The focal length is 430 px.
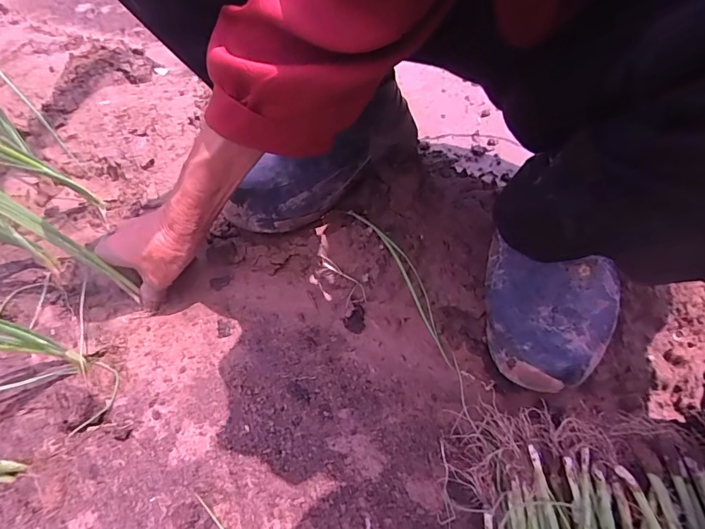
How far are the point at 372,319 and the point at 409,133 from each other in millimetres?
223

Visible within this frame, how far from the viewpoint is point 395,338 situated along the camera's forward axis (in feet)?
1.328

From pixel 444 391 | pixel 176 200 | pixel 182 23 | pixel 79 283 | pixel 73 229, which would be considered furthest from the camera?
pixel 73 229

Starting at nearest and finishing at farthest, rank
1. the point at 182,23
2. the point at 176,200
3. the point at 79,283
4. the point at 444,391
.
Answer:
the point at 182,23, the point at 176,200, the point at 444,391, the point at 79,283

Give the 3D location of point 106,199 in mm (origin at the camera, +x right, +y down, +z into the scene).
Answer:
(-293, -77, 503)

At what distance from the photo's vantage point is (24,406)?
13.35 inches

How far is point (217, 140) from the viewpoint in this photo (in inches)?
12.43

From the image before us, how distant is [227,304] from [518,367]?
27.0cm

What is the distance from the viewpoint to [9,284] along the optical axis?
418 mm

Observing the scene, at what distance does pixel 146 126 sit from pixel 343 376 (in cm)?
39.6

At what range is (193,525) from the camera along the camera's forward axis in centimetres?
28.9

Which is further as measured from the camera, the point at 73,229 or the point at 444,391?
the point at 73,229

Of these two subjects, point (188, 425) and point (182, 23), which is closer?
point (182, 23)

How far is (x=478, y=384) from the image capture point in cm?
37.6

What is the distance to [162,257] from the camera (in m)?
0.360

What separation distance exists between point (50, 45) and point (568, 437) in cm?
81.1

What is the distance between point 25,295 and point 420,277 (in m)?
0.390

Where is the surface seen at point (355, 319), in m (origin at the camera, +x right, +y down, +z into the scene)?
(0.002, 0.052, 0.406)

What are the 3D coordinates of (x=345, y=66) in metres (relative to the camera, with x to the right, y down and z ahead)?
(-0.005, -0.116, 0.264)

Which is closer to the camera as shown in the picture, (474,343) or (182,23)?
(182,23)

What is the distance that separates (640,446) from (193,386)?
34.7 cm

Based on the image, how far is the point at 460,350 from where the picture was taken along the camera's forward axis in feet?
1.301

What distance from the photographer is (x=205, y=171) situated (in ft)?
1.070
